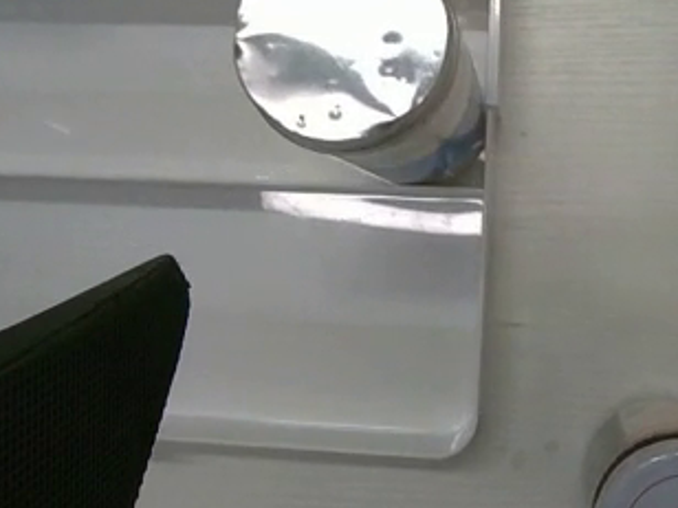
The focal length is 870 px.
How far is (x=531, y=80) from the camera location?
360 millimetres

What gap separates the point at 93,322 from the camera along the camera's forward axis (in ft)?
0.402

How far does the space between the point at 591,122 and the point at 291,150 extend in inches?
5.11

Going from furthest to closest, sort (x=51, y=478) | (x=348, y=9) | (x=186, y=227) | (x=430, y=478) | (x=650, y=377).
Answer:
(x=186, y=227)
(x=430, y=478)
(x=650, y=377)
(x=348, y=9)
(x=51, y=478)

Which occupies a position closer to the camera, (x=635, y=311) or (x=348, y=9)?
(x=348, y=9)

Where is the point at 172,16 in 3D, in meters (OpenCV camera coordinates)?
(-0.073, -0.107, 0.395)

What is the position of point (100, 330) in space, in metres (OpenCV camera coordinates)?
(-0.032, 0.010, 0.125)

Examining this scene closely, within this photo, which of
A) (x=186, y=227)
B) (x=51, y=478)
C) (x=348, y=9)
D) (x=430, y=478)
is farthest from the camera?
(x=186, y=227)

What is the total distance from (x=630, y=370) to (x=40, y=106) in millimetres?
286

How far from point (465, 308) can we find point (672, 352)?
88 mm

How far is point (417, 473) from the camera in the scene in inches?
14.56

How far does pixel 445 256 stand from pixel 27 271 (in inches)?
7.39

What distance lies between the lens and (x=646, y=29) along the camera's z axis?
0.347 meters

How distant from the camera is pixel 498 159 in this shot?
1.189 ft

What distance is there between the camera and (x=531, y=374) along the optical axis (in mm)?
358

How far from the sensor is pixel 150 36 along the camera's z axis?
398 millimetres

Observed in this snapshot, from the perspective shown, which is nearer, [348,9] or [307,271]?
[348,9]

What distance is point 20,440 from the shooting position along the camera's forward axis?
0.346 ft

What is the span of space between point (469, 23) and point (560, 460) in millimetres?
189

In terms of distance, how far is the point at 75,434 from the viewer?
0.119 metres

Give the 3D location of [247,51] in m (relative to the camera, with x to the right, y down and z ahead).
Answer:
(-0.023, -0.053, 0.226)

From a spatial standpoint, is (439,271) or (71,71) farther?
(71,71)

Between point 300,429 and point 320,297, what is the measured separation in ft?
0.185
